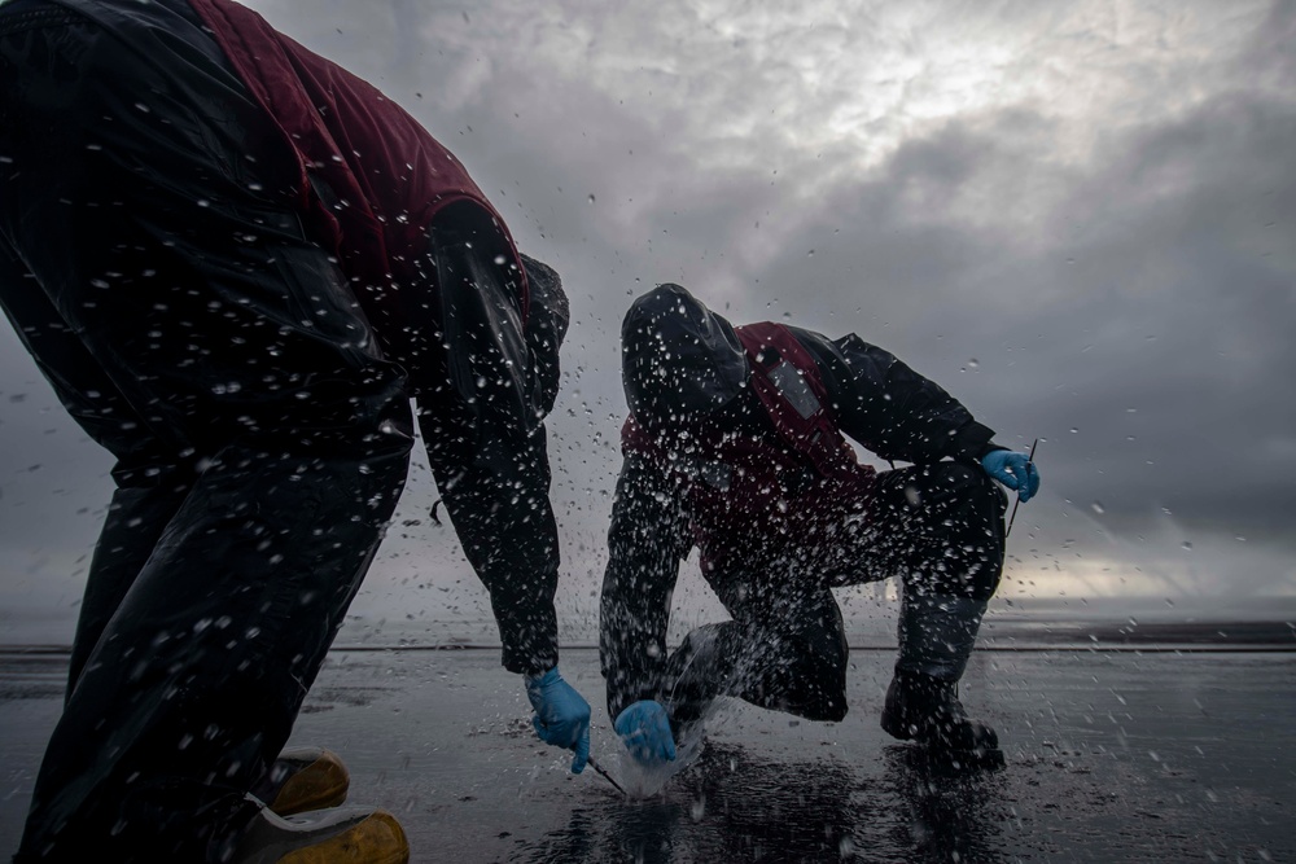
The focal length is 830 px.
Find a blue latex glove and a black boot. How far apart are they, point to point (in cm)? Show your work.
Blue latex glove: at (560, 715), depth ~ 131.2 cm
Black boot: at (936, 678), depth ~ 165.0 cm
Offset across the image ~ 71.6 cm
Depth offset = 165.0 - 131.2 = 33.8 cm
Straight-line distance = sqrt(offset across the image**2 + depth offset**2) = sqrt(71.6**2 + 33.8**2) = 79.2 cm
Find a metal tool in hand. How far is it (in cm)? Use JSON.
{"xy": [1019, 498], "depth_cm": 195.9}
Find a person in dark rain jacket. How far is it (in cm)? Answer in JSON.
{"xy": [791, 525], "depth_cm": 194.1}
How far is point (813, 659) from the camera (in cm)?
180.1
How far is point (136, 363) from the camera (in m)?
0.82
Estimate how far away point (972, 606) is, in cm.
177.1
